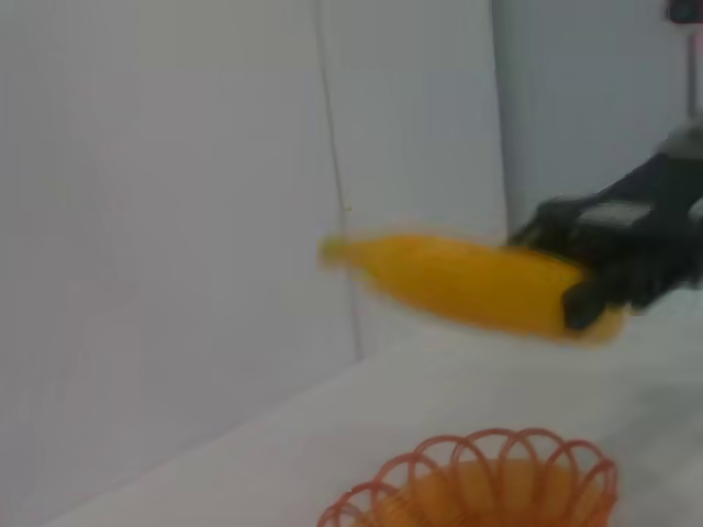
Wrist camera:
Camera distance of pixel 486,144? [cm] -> That's 93.4 cm.
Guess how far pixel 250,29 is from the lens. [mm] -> About 616 mm.
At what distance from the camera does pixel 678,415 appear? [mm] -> 516 mm from the camera.
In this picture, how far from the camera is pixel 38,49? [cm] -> 47.6 cm, roughly.
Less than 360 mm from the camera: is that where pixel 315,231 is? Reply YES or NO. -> NO
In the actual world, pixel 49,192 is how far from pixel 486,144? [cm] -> Approximately 61.9 cm.
